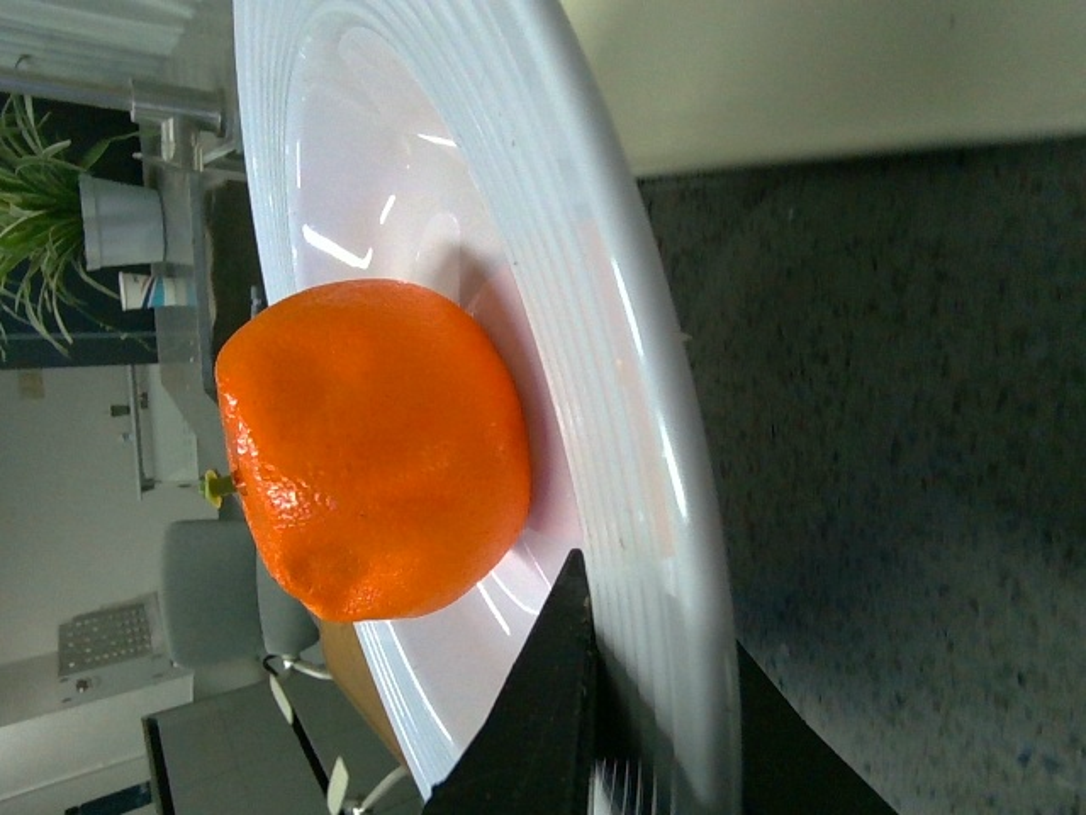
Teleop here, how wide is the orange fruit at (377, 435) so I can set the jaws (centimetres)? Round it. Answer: Roughly 5 cm.
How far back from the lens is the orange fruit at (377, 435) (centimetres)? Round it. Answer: Roughly 12 cm.
